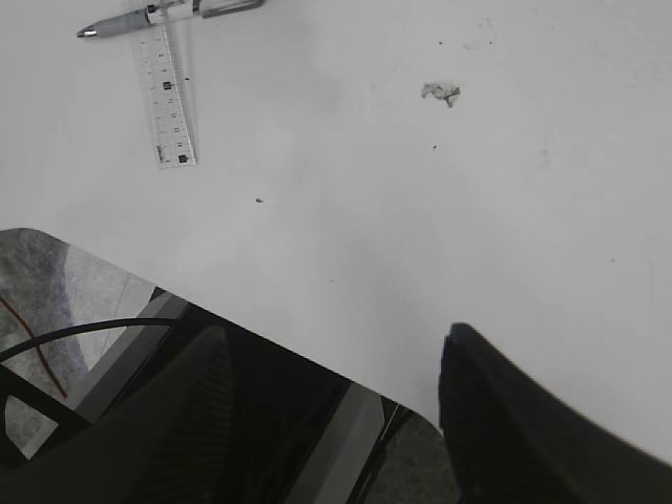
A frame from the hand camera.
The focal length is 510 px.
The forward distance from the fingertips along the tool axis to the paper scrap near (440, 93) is 239 mm.
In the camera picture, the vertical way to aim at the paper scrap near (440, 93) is up.
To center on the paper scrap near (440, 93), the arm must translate right.
